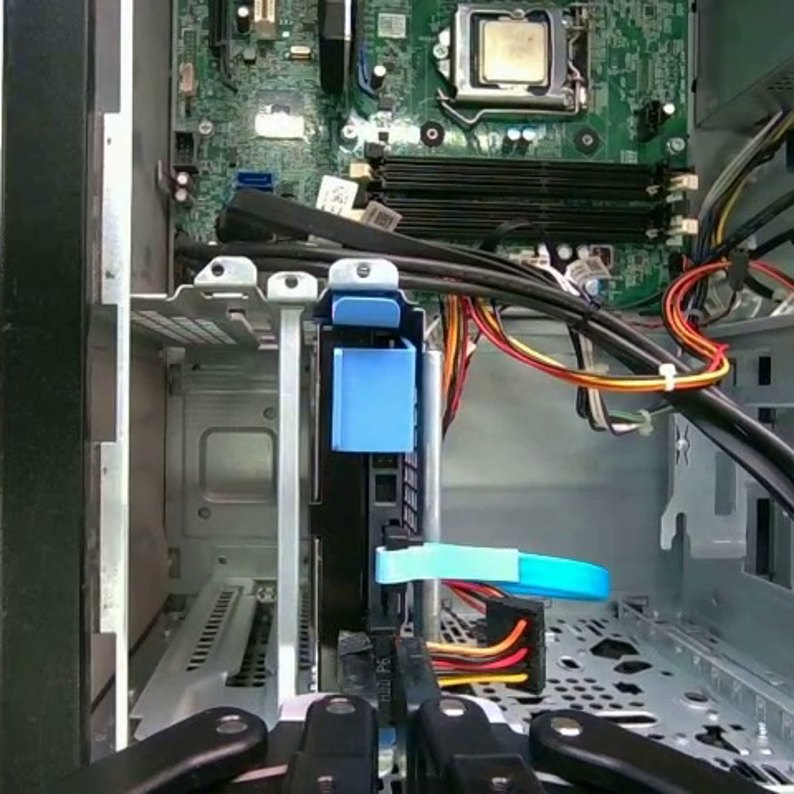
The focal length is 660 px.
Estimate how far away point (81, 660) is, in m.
0.145
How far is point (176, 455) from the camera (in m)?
0.311
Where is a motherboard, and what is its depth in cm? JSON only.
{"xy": [470, 116], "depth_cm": 30.8}
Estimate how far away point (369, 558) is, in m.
0.167
